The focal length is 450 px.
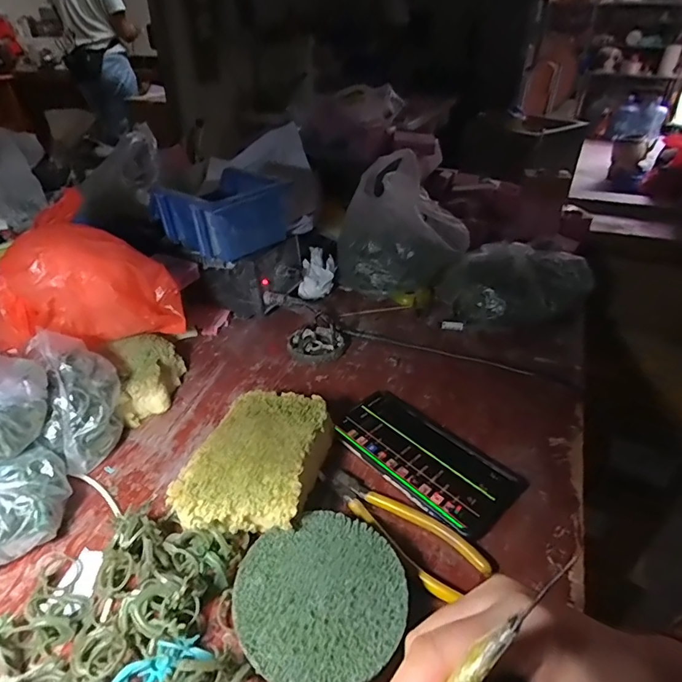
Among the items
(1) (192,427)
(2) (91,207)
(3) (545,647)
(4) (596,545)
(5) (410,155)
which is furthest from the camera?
(4) (596,545)

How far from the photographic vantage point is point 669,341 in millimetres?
687

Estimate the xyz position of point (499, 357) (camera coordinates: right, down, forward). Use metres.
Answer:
(0.190, 0.020, 0.541)

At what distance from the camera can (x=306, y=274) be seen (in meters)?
0.66

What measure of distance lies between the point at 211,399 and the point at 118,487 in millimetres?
126

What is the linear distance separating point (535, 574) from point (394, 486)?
12.2 centimetres

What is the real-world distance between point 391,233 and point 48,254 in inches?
15.78

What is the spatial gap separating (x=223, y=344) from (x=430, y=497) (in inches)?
12.65

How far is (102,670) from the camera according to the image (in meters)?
0.26

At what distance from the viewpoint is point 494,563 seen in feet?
1.09

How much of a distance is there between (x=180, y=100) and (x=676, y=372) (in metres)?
2.05

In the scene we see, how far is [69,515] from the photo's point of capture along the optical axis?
1.202ft

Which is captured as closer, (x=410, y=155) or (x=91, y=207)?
(x=410, y=155)

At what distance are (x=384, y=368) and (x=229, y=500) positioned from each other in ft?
0.85

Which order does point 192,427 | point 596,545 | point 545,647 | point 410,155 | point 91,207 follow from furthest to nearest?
1. point 596,545
2. point 91,207
3. point 410,155
4. point 192,427
5. point 545,647

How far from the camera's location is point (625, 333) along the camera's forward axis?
27.44 inches

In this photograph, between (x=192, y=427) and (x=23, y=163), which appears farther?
(x=23, y=163)

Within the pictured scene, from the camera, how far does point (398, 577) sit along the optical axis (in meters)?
0.30

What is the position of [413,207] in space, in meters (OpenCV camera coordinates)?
(0.096, -0.177, 0.596)

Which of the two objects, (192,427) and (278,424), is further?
(192,427)

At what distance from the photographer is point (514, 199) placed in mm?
859

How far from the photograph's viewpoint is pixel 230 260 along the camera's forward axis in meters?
0.58

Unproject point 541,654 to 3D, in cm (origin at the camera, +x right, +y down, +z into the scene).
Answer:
(8.0, 12.6, 18.1)
